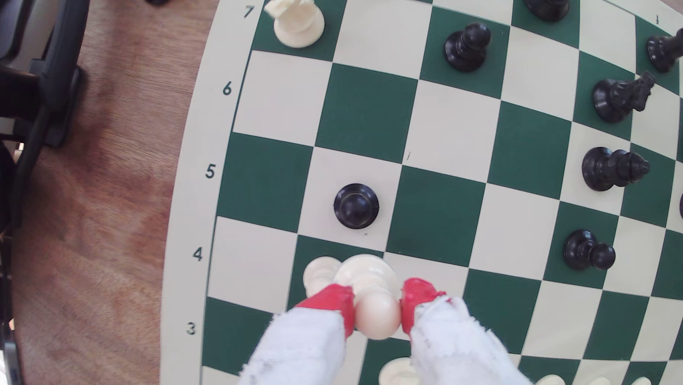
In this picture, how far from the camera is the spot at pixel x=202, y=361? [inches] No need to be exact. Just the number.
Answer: 8
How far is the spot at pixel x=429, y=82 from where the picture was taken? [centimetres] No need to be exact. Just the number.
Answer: 19
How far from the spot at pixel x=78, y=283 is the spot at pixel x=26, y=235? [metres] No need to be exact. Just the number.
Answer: 0.05
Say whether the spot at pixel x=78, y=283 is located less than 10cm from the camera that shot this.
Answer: Nope.
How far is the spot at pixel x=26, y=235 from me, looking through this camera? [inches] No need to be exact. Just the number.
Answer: 8
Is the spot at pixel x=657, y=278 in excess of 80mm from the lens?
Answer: Yep.
